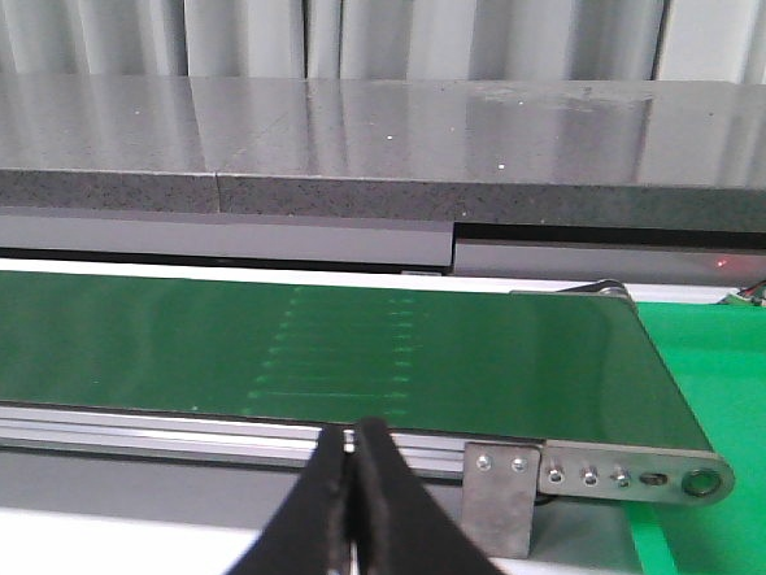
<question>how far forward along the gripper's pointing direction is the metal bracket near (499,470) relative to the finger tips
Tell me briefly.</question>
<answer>6.0 in or so.</answer>
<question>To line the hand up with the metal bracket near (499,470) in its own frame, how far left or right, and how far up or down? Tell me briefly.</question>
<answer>You'd move 2.6 in to the right and 4.3 in down.</answer>
